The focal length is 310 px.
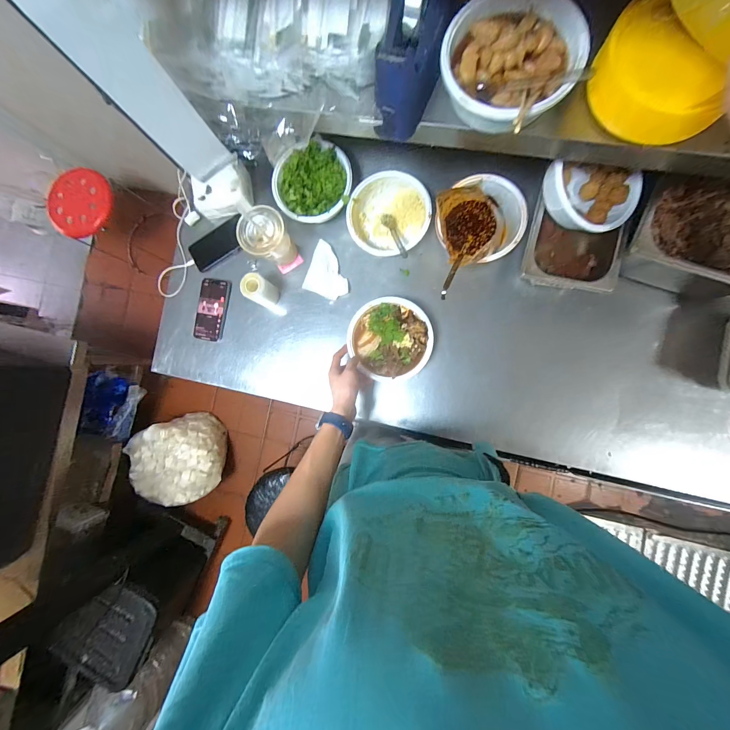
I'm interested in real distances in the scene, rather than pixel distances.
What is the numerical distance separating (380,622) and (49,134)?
239.0 cm

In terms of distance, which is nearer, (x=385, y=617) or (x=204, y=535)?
(x=385, y=617)

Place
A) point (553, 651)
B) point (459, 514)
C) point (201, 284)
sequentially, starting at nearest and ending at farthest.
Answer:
point (553, 651) → point (459, 514) → point (201, 284)

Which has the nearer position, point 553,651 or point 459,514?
point 553,651

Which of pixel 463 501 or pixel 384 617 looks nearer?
pixel 384 617

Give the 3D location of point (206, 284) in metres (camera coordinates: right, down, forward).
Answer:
(-0.376, -0.192, 0.730)

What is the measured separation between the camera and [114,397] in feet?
4.342

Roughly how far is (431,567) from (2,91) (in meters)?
2.334

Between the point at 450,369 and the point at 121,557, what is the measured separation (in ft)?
5.699

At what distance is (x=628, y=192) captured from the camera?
53.0 cm

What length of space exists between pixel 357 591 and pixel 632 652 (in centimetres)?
17.3

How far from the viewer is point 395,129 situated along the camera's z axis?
43.3 cm

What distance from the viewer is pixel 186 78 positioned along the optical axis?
447 mm

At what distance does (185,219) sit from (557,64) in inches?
30.07

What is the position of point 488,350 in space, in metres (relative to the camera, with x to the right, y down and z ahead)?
(0.266, -0.032, 0.662)

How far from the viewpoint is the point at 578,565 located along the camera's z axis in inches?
9.83

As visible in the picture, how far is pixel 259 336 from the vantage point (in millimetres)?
720

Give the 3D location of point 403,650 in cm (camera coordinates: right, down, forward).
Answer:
(2.4, 17.7, 19.1)

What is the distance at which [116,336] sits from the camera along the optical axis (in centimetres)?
173.2

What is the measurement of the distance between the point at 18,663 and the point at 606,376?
190.1 centimetres

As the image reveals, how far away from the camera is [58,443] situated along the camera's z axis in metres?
1.051

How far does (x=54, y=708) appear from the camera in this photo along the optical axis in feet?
3.901

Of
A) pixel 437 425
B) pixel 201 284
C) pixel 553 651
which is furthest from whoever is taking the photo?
pixel 201 284
